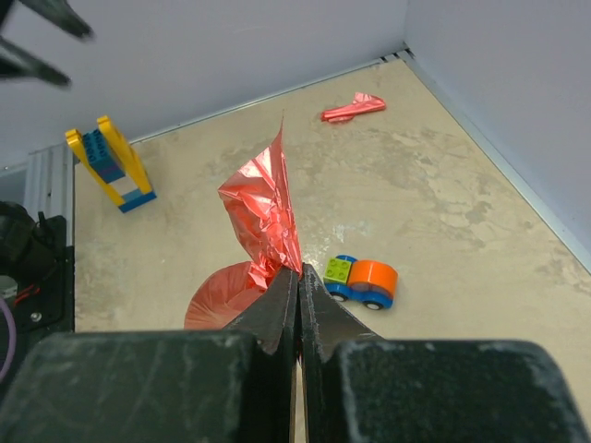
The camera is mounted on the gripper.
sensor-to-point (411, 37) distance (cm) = 77.7
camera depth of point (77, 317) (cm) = 53.7
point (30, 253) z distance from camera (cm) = 52.4
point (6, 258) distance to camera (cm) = 48.1
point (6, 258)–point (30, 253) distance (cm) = 4.4
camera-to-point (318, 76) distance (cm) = 81.3
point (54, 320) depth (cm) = 52.7
